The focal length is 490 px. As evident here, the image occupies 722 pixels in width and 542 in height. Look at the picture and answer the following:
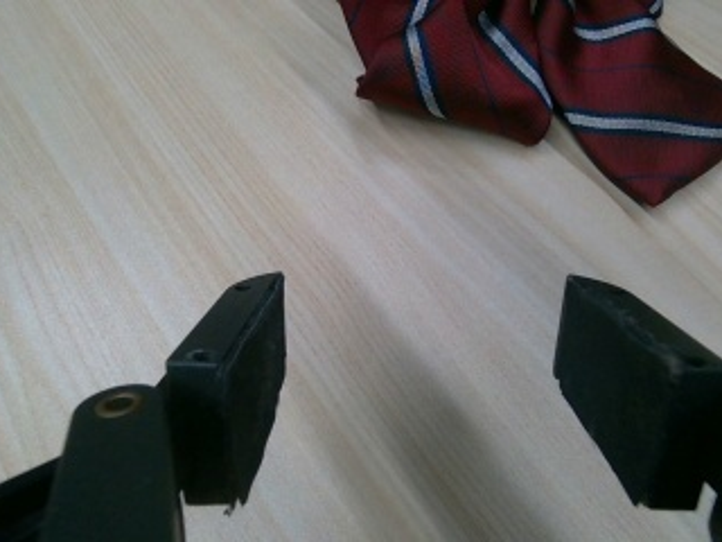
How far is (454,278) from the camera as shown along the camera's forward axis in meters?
0.16

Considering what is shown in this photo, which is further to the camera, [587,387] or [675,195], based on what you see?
[675,195]

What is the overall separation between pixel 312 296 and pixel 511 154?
0.09 metres

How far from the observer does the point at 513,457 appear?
0.14 m

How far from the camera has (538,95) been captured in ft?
0.52

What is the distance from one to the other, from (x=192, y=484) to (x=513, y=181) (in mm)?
137

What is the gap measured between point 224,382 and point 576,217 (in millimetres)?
134

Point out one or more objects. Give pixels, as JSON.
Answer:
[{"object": "red striped bow tie", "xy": [562, 68]}]

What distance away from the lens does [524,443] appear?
0.14 m

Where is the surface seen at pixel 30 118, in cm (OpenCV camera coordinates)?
(-12.3, -5.7, 18.5)

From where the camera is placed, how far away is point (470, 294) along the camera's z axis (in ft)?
0.50

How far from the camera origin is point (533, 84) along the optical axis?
0.16m

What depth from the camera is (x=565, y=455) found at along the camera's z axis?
0.14m

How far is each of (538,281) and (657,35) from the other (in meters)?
0.10

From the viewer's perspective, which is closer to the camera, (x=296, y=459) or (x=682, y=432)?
(x=682, y=432)

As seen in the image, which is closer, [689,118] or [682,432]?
[682,432]

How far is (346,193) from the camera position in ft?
0.55

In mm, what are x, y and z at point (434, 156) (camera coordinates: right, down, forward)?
(26, -40, 171)
